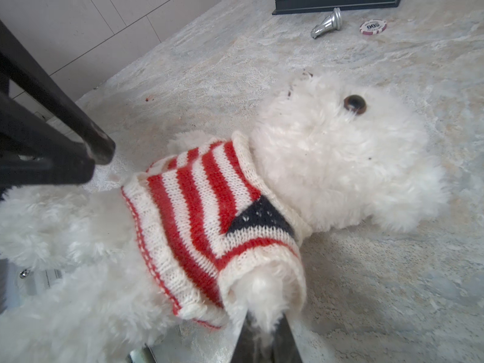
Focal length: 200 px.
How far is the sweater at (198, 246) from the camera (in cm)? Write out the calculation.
Physical size ~ 8.7 cm
Opposite edges: (147, 266), (293, 210)
Size in pixels = sqrt((293 - 147)**2 + (266 - 210)**2) = 156 px
Depth = focal length * physical size / size in pixels = 200 * 8.7 / 156 = 11.2 cm
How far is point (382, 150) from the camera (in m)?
0.123
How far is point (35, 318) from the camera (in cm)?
9.7
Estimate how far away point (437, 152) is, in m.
0.203
